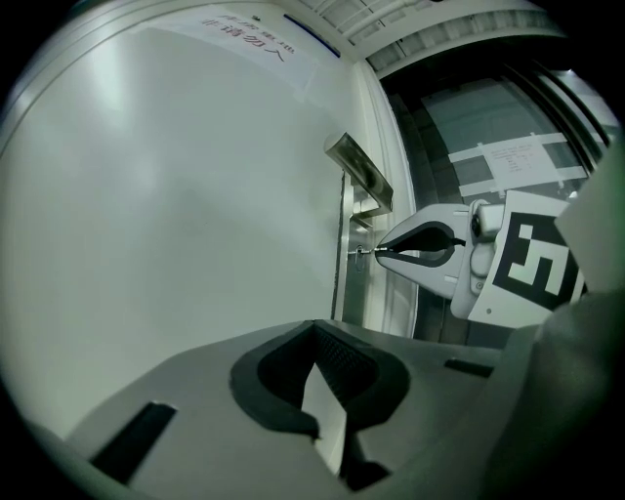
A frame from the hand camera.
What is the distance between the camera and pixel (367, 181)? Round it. Roughly 14 cm.
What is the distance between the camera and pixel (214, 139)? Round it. Roughly 10 cm.
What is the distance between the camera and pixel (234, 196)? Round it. Roughly 11 cm.
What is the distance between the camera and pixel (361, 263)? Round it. Roughly 21 cm.
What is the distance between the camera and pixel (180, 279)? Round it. Roughly 8 cm.
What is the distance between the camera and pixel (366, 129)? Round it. Roughly 30 cm.
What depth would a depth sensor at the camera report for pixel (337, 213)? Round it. Roughly 20 cm.
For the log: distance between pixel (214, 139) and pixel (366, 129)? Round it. Roughly 37 cm.
